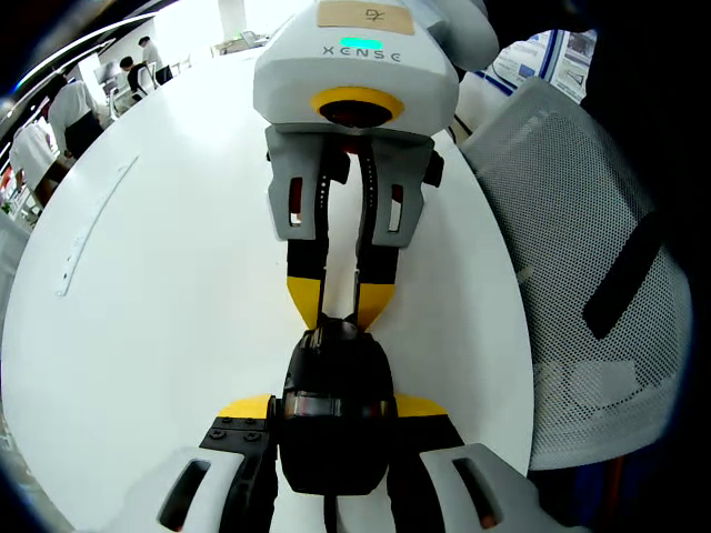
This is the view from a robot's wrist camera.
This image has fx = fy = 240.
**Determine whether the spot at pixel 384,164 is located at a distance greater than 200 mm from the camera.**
Nope

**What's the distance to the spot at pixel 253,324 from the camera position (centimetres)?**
16.9

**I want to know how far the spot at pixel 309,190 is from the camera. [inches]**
4.7

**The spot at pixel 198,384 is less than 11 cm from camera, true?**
Nope

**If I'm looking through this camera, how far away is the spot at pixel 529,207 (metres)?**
0.211

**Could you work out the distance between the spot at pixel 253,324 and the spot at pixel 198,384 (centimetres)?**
6.8

